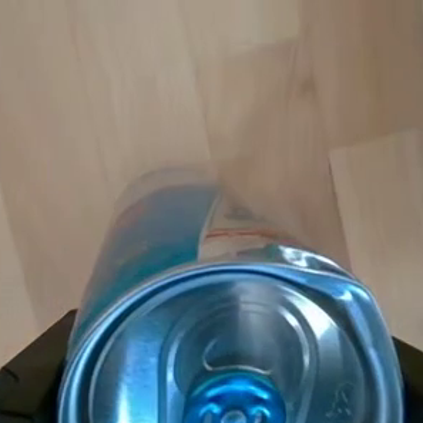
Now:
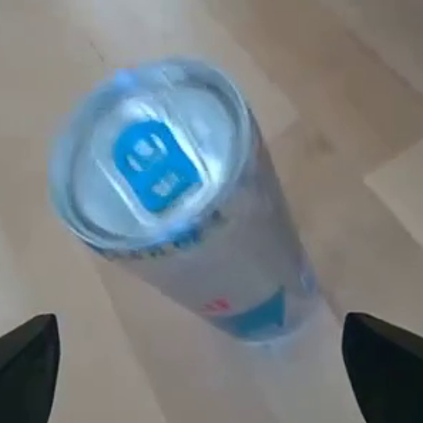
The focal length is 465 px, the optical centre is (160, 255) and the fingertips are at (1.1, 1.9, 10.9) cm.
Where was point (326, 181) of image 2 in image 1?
[291, 137]
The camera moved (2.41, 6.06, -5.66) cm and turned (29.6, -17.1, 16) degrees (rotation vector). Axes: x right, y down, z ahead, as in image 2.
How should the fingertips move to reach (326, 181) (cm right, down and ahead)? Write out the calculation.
In image 1: (291, 137)
Lens distortion: small
Without the rotation = (291, 137) rotated by (-29.6, 17.1, -16) degrees = (448, 324)
Shift in y = 324 - 181 = 143 px
Pixels from centre = 324 - 255 = 69 px
Depth = (focal length * move down - pixels from centre * move ahead) / shift = (465 * 6.06 - 69 * (-5.66)) / 143 = (2817.9 - (-390.54)) / 143 = 3208.44 / 143 = 22.4 cm
Right of the camera = (x - centre x) * depth / focal length = (326 - 160) * 22.4 / 465 = 8.0 cm
Down from the camera = (y - centre y) * depth / focal length = (181 - 255) * 22.4 / 465 = -3.6 cm
Offset = (right, down, depth) - fingertips = (8.0, -3.6, 22.4) - (1.1, 1.9, 10.9) = (6.9, -5.5, 11.5) cm
Between the fingers? no
